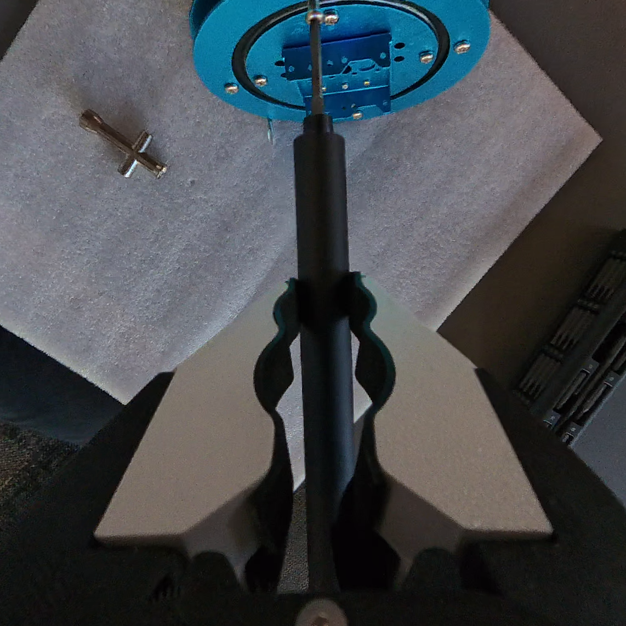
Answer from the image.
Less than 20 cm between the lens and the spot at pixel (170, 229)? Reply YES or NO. NO.
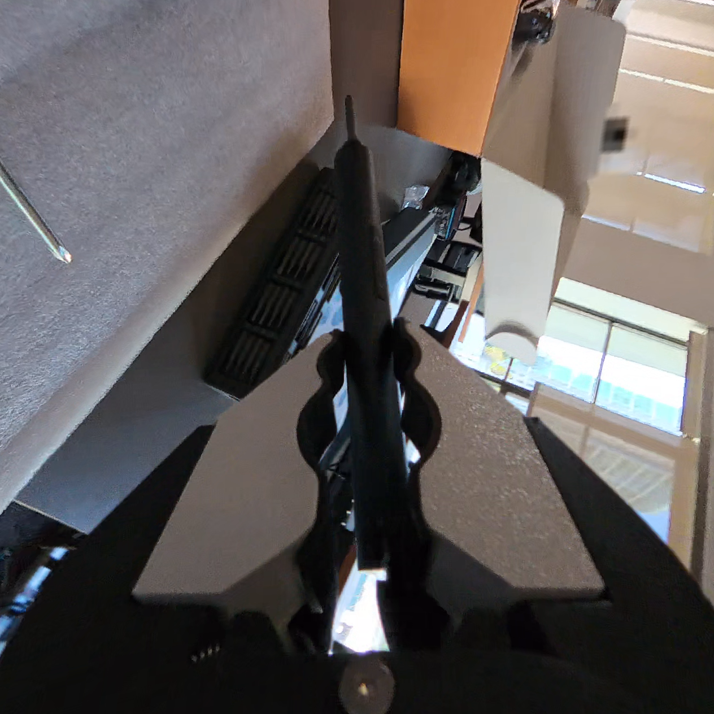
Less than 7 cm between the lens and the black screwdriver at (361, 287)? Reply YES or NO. NO.
